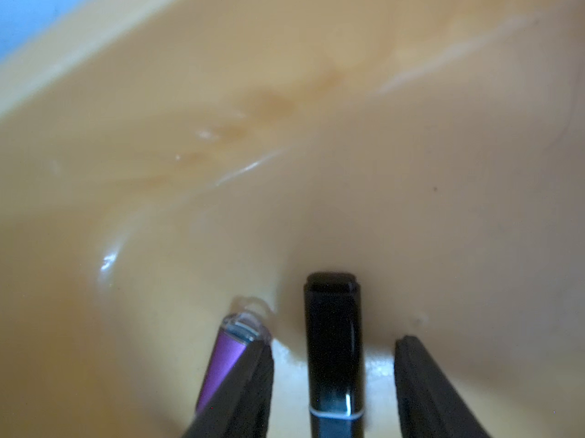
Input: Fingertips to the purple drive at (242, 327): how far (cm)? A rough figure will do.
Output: Approx. 3 centimeters
